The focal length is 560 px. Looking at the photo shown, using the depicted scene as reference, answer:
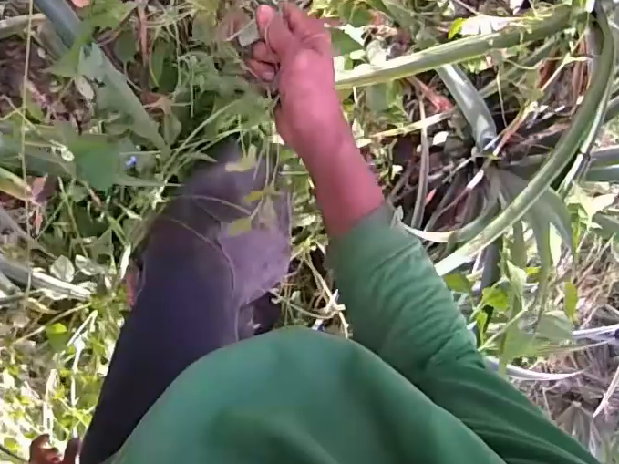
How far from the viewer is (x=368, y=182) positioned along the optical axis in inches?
18.64

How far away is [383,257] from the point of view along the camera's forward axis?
0.463 meters

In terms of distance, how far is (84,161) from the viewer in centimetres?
49.7

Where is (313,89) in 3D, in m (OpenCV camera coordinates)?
(0.005, -0.116, 0.451)

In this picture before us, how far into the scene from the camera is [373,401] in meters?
0.269

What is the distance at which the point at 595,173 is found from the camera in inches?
38.19

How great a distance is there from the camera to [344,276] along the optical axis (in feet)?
1.599

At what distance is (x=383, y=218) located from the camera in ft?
1.526

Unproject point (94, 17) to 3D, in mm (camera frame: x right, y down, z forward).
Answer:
(-236, -237, 554)

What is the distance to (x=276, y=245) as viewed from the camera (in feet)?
2.680

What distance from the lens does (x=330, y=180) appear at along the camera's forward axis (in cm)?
47.5

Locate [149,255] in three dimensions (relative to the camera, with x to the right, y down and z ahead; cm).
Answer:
(-17.0, 2.8, 59.0)
